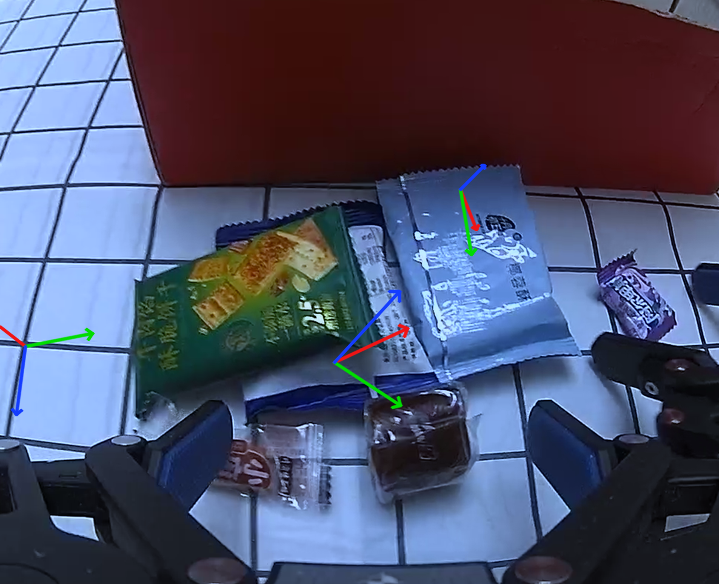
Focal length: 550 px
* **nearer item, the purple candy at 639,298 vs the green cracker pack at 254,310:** The green cracker pack
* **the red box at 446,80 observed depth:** 18.1cm
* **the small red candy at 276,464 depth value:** 16.9cm
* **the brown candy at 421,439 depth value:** 15.3cm
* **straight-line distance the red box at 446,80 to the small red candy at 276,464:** 14.1cm
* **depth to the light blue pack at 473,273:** 19.6cm
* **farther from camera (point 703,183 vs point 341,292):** Point 703,183
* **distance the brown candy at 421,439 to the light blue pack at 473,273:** 7.0cm
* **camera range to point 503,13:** 15.4cm
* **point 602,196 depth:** 24.4cm
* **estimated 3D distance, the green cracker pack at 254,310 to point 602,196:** 17.3cm
